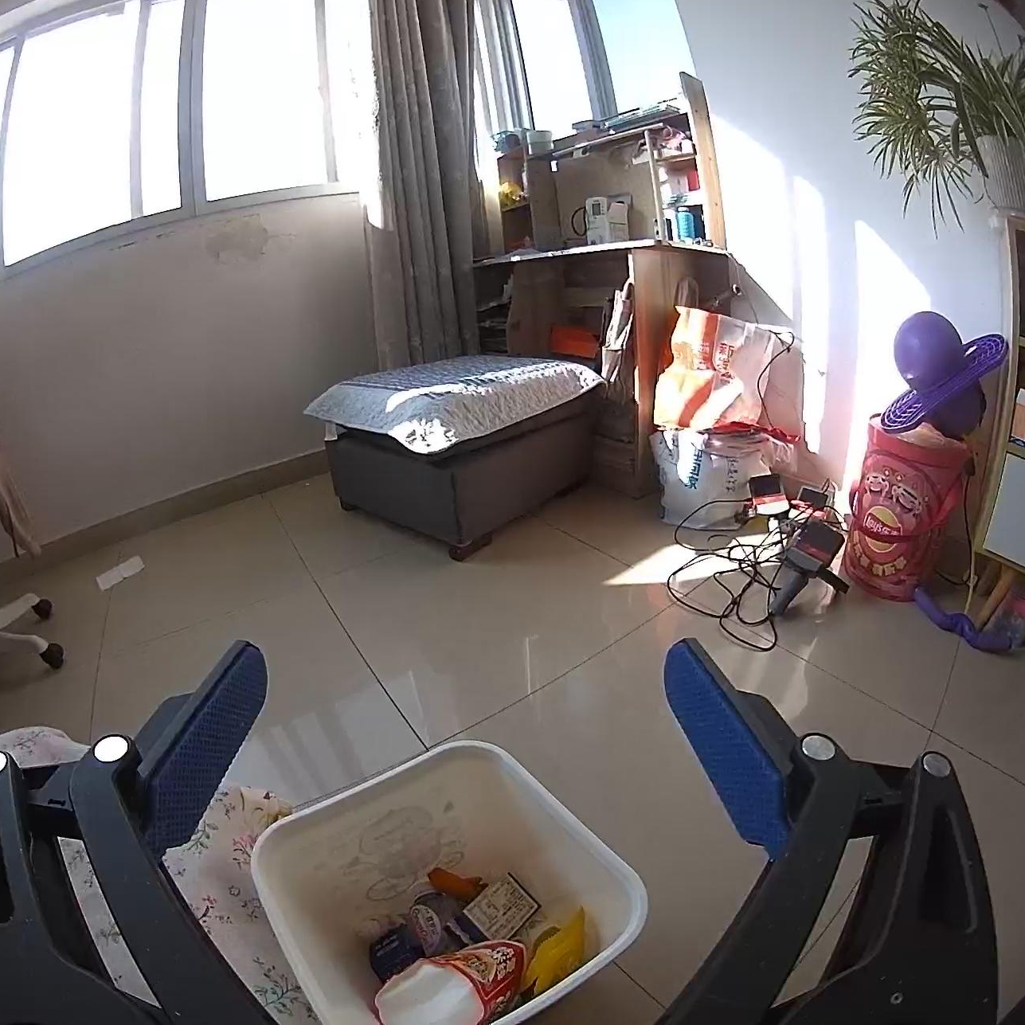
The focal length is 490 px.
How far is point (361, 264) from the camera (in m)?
1.649
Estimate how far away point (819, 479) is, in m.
1.052
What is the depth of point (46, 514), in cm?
129.9
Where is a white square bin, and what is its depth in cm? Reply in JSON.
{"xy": [616, 866], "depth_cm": 24.7}
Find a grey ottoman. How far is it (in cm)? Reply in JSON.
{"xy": [461, 436], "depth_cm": 98.7}
